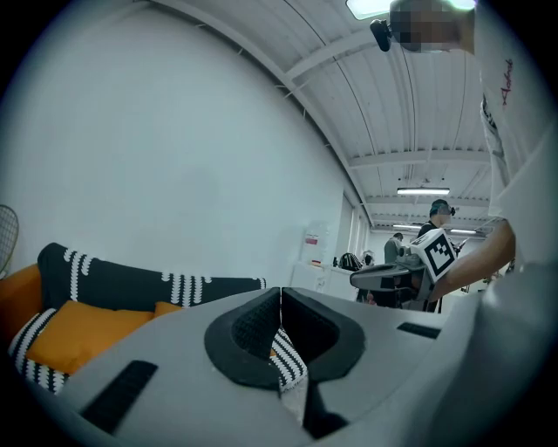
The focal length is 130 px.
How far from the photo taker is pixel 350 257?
2.20 metres

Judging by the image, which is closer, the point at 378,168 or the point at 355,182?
the point at 378,168

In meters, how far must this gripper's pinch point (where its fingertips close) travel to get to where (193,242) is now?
0.85

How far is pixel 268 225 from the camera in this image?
1.19 metres

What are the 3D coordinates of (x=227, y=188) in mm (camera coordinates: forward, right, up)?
(902, -381, 244)

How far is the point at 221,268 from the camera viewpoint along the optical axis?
882mm

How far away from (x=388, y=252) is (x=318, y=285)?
1977 millimetres

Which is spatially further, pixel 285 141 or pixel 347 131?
pixel 347 131

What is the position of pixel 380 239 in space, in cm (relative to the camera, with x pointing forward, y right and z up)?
(489.8, 440.0, -78.3)

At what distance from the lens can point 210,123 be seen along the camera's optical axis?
0.77 m

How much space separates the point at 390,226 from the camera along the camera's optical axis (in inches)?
185.61

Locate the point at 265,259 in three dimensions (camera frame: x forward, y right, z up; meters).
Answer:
(1.172, -0.129, -0.348)

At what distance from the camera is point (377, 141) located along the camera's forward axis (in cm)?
172.1

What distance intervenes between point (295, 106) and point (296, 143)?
0.62m

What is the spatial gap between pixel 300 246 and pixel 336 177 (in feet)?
5.43

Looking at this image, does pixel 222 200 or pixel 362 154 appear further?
pixel 362 154

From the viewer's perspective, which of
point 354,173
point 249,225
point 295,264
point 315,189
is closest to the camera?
point 249,225

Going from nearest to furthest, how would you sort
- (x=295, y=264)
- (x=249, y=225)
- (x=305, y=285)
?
(x=249, y=225)
(x=305, y=285)
(x=295, y=264)

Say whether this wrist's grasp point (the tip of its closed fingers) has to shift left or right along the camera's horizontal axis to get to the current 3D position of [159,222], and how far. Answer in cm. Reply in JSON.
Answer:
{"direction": "left", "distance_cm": 70.0}

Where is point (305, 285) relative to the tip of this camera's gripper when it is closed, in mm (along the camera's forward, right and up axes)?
(1167, 262, -606)

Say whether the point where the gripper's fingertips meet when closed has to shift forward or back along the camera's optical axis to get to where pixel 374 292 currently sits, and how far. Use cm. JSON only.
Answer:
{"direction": "forward", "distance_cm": 9.7}

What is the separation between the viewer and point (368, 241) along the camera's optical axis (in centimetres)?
523.5

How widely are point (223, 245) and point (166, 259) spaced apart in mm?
388

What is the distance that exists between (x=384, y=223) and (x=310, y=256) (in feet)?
17.66

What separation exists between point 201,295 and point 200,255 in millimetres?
258

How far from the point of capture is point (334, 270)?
2.09m

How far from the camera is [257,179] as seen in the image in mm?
1091
